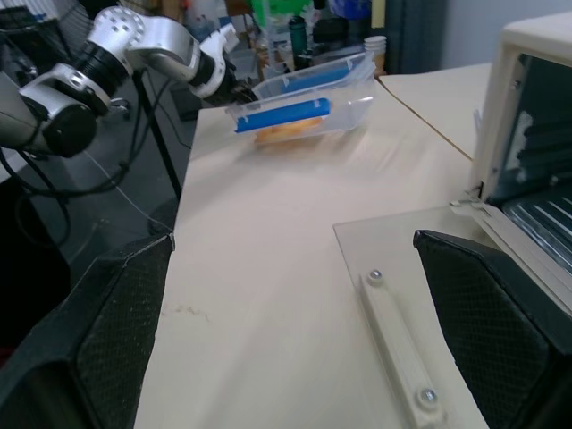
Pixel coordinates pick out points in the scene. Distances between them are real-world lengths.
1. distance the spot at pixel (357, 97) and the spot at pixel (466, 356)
about 47.5 cm
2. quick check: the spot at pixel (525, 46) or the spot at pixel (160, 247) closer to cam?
the spot at pixel (160, 247)
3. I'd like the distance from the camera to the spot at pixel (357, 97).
about 50.3 cm
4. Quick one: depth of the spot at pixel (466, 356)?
about 7.7 cm
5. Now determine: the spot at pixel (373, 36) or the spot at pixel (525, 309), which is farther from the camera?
the spot at pixel (373, 36)
